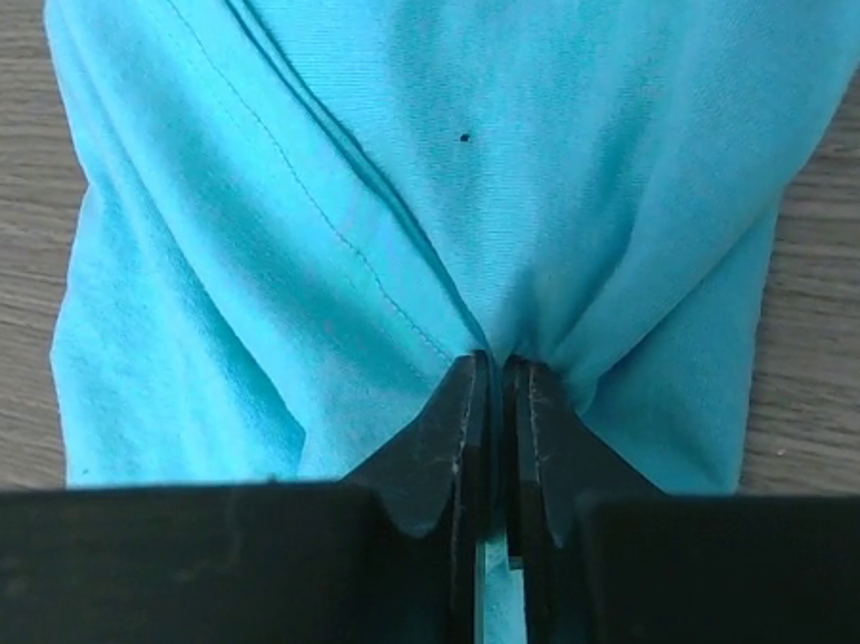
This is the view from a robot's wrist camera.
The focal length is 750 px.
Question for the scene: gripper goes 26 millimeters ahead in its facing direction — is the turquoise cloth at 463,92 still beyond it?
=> Yep
